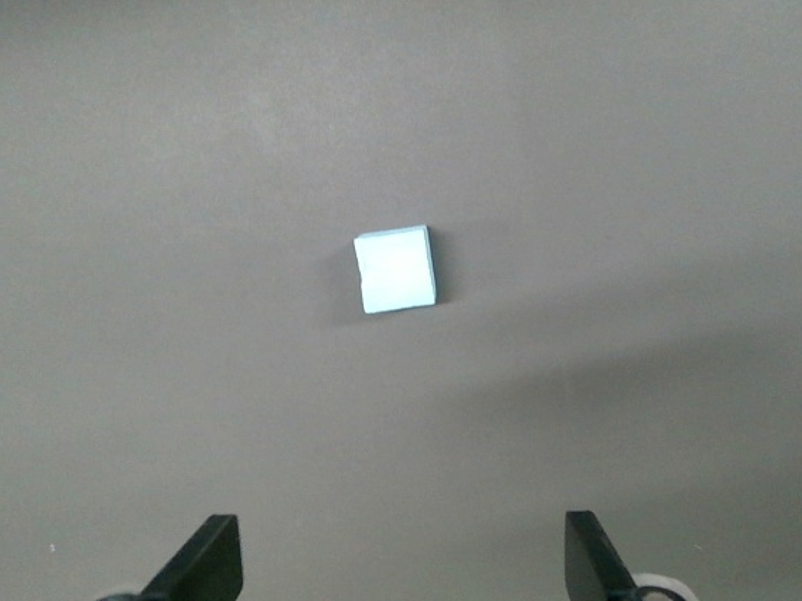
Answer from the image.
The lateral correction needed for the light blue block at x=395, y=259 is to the left.
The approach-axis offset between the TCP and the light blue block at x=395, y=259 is 29.6 centimeters.
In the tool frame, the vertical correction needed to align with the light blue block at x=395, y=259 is 10.0 centimeters up.
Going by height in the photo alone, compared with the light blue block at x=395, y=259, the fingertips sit lower.
